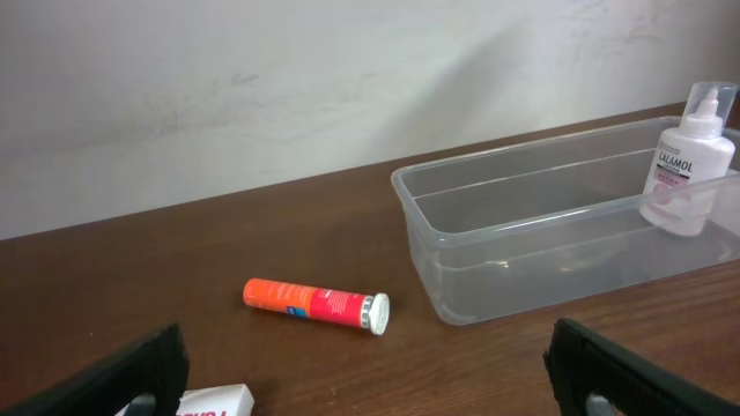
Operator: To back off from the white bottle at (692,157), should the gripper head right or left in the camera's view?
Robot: left
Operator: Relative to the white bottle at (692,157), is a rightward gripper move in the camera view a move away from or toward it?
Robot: toward
